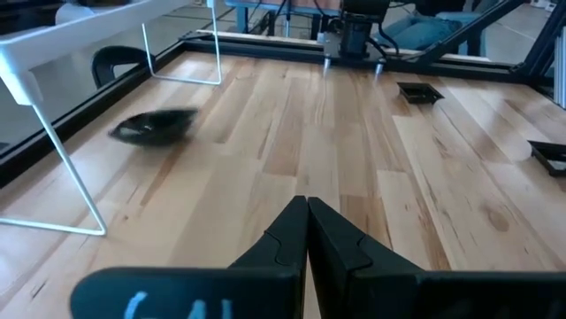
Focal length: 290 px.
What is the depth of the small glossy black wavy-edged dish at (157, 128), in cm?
34.1
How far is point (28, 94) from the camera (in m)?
0.157
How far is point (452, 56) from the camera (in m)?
0.641
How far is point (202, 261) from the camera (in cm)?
22.6
